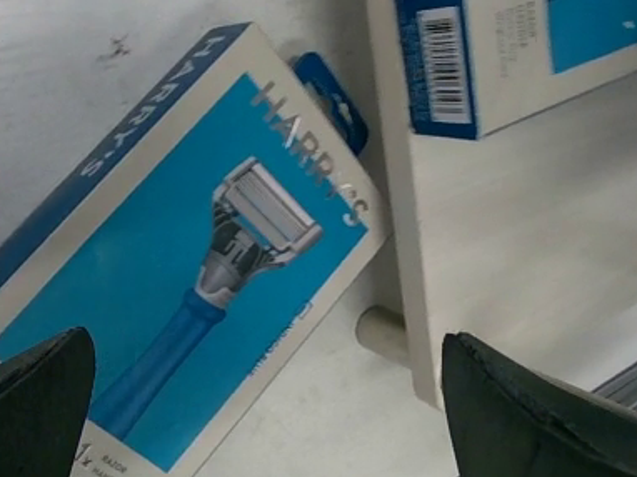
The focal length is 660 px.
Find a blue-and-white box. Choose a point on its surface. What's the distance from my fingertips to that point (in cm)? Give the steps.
Where the fingertips would meet: pixel (269, 343), depth ≈ 14.9 cm
Blue-and-white box: pixel (222, 217), depth ≈ 25.0 cm
Ahead = object depth - fingertip depth = 25.0 - 14.9 = 10.1 cm
Right of the fingertips ≈ -2.1 cm
Down from the fingertips ≈ -3.6 cm
Distance = sqrt(ahead^2 + right^2 + down^2) = sqrt(10.1^2 + (-2.1)^2 + (-3.6)^2) = 10.9 cm
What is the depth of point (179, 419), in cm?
26.0
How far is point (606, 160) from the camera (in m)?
0.32
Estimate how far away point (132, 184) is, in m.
0.23
